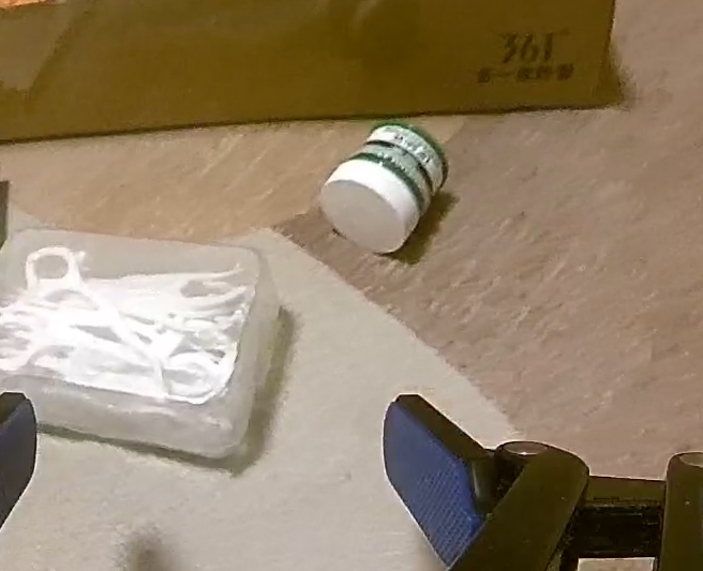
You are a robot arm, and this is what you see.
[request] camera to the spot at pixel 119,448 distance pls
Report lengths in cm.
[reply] The depth is 21.7 cm.
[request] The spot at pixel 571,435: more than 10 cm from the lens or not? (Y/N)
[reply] Y.
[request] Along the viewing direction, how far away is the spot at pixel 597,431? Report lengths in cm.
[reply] Estimated at 21.5 cm.
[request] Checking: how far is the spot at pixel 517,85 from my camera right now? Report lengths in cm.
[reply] The depth is 28.4 cm.
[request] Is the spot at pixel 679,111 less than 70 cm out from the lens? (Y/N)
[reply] Y.
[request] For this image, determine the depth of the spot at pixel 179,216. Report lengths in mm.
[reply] About 269 mm.
